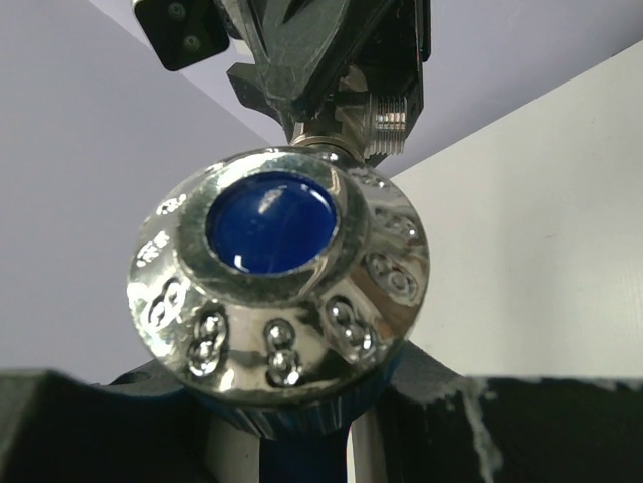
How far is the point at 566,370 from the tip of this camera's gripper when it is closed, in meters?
0.441

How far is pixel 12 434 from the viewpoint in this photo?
1.21 inches

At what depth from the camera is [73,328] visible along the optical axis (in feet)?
2.070

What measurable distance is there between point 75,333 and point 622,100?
0.852 m

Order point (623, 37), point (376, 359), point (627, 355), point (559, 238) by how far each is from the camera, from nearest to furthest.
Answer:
point (376, 359) → point (627, 355) → point (559, 238) → point (623, 37)

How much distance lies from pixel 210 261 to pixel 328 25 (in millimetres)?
82

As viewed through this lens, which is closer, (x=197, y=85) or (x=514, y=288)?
(x=514, y=288)

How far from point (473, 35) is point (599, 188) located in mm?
342

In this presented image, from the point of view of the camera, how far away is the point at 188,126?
2.921 feet

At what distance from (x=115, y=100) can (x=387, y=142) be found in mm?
797

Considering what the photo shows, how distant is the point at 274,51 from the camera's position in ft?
0.380

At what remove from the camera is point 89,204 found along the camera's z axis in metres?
0.704

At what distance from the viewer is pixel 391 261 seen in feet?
0.207

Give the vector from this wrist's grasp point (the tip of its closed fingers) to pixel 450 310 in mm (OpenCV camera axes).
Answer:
(195, 84, 493)

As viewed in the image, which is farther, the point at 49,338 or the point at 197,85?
the point at 197,85

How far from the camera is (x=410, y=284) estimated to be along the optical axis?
0.206 ft

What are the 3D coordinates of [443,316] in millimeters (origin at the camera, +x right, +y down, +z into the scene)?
(182, 112, 646)

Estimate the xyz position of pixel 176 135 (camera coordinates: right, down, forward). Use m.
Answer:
(-0.286, -0.209, 0.862)

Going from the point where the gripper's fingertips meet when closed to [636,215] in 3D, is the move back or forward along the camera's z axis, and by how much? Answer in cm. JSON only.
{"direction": "forward", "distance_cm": 35.9}

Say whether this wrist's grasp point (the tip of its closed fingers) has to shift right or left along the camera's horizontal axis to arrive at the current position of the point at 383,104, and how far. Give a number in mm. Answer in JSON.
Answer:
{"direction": "right", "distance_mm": 24}

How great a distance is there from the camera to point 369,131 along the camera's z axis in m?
0.139

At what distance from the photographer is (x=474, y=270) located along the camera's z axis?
64.9 centimetres

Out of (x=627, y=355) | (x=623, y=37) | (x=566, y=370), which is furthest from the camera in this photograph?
(x=623, y=37)

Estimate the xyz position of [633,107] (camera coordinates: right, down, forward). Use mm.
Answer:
(429, -185, 592)

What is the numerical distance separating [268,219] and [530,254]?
0.604 metres

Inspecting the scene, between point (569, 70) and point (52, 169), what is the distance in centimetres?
86.8
